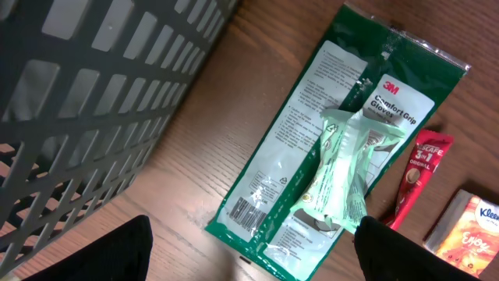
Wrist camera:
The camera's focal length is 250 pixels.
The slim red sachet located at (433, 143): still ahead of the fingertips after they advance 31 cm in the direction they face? No.
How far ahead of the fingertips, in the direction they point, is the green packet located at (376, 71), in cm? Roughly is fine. 19
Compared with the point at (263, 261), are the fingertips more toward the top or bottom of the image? Top.
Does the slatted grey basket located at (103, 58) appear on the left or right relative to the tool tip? left
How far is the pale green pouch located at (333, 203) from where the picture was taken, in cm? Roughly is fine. 24
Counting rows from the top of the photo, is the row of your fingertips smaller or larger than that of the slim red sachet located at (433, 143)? Larger.
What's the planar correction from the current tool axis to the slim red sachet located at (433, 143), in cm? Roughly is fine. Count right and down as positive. 19, 4
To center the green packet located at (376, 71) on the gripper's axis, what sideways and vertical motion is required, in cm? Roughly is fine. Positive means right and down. 13, -2
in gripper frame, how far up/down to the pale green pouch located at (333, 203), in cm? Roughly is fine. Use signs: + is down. 9
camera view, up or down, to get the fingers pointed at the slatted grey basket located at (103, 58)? up
